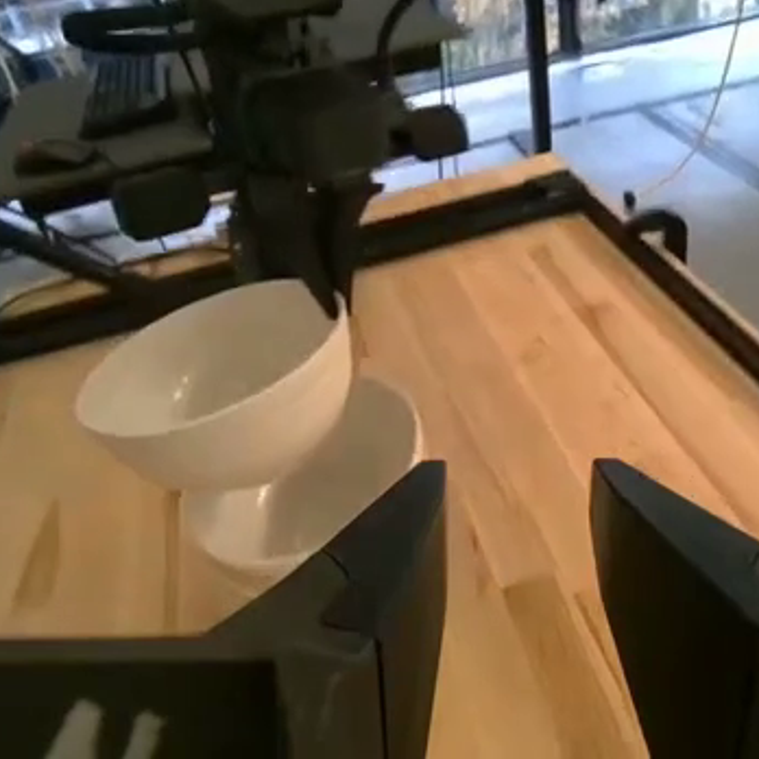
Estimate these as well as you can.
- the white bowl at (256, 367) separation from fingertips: 39 centimeters
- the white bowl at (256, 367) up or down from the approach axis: down
